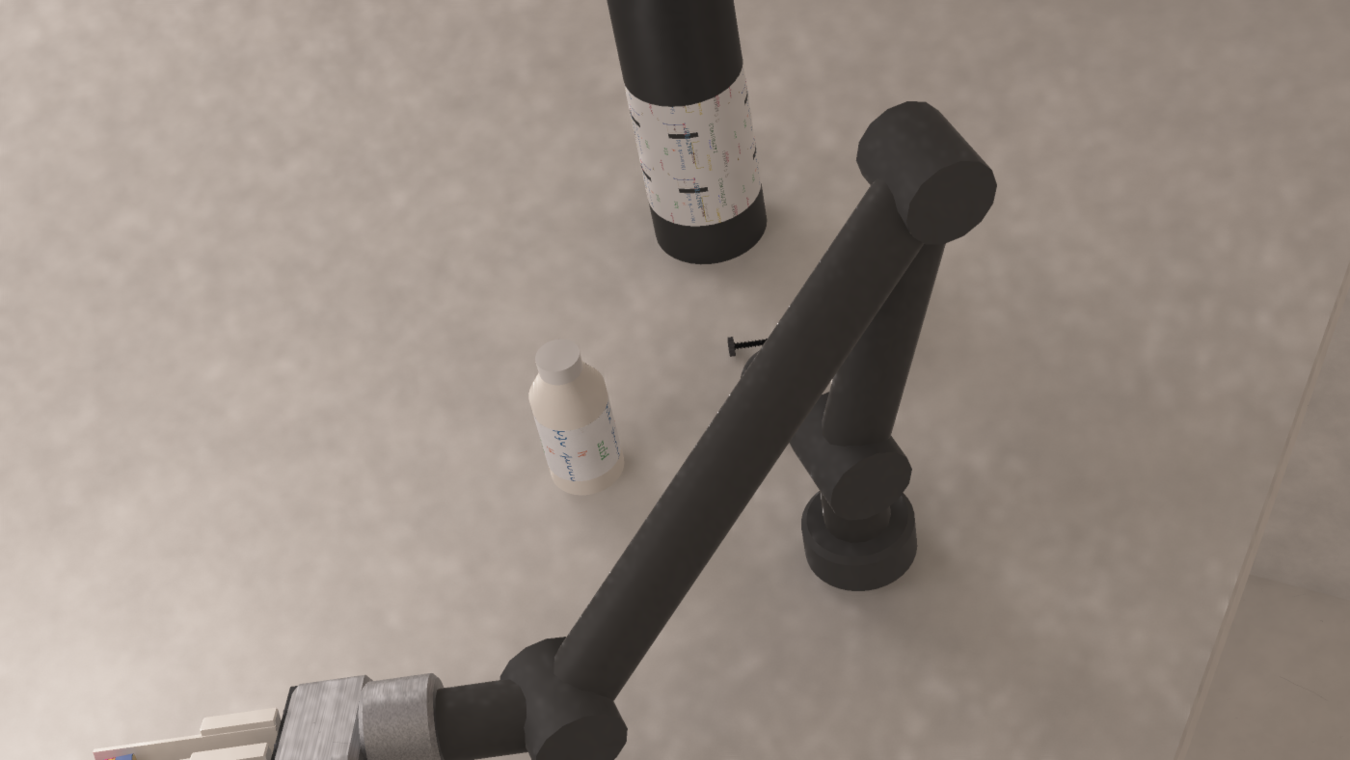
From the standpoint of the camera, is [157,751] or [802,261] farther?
[802,261]

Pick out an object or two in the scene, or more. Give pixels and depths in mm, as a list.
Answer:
- bottle [575, 420]: 1348 mm

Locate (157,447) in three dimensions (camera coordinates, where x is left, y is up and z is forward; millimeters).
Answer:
(383, -50, 1495)

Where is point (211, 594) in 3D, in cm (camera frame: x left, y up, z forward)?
(31.9, -14.8, 138.9)

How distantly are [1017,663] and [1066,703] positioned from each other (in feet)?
0.136

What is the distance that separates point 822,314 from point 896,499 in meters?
0.189

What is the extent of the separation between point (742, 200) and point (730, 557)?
0.999 feet

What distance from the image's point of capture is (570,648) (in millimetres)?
1145

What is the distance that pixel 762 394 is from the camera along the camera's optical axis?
1.124 metres

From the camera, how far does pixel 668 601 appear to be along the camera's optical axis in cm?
114.0

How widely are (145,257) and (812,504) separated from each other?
64.3cm

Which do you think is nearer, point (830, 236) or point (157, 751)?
point (157, 751)

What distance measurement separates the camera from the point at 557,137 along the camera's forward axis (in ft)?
5.501

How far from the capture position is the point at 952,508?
134.6 cm

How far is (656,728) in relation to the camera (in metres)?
1.261

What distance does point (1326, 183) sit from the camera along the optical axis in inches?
59.30

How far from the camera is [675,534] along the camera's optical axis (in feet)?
3.711

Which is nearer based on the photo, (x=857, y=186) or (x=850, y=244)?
(x=850, y=244)
